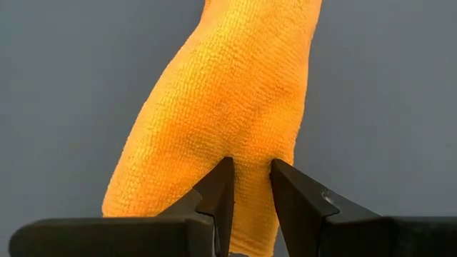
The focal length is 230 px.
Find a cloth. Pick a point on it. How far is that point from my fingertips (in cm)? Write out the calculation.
Where the fingertips would meet: pixel (251, 171), depth: about 11.0 cm
Cloth: pixel (223, 109), depth: about 10.2 cm
Forward = object depth - fingertip depth = 10.2 - 11.0 = -0.8 cm
Right of the fingertips: about -1.3 cm
Down from the fingertips: about -2.8 cm
Total distance = sqrt(forward^2 + right^2 + down^2) = sqrt((-0.8)^2 + (-1.3)^2 + (-2.8)^2) = 3.2 cm
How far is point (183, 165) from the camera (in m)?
0.100
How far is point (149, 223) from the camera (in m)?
0.035
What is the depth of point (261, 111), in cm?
10.6
